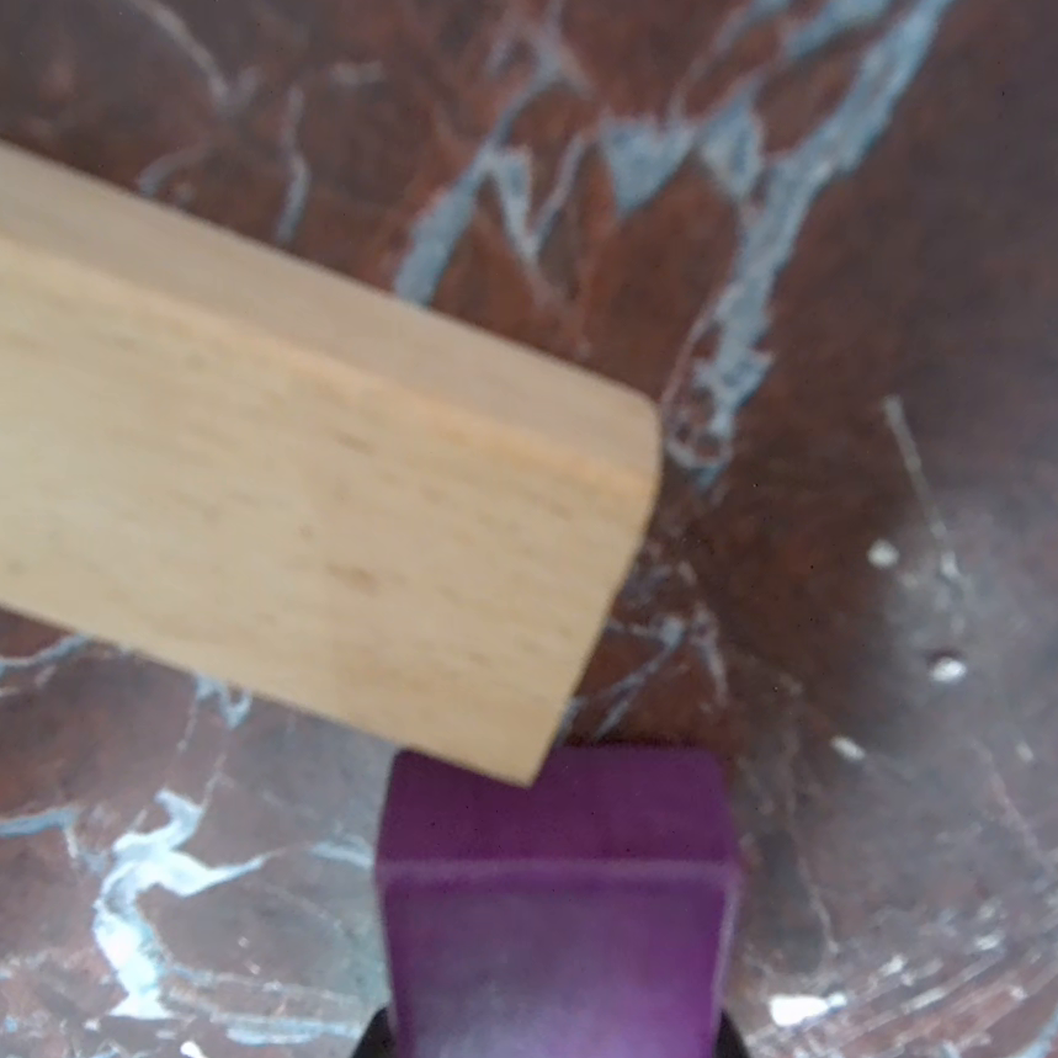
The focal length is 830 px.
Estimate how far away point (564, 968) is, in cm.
6.9
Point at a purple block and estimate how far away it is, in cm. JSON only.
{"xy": [559, 894], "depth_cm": 6.5}
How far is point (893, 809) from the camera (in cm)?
7.7
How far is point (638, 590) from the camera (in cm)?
6.9
